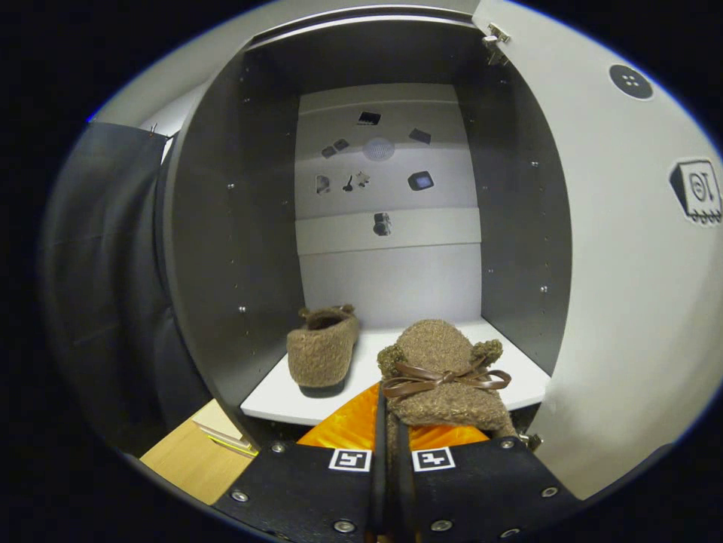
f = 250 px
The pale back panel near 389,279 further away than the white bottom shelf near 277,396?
Yes
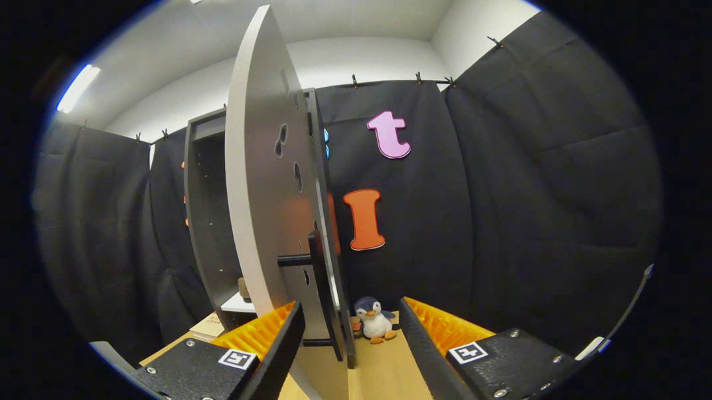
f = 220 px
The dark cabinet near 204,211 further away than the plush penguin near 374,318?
No
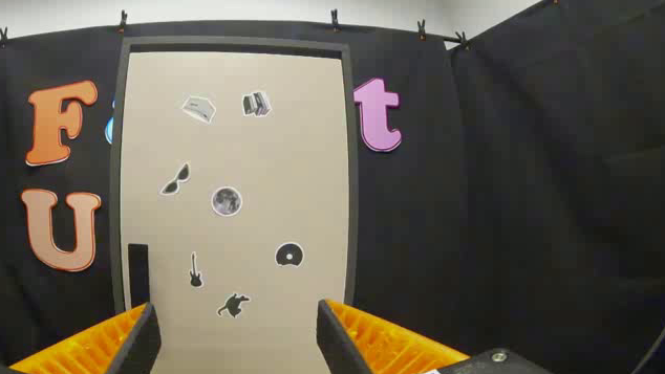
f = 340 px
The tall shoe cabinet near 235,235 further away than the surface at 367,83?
No
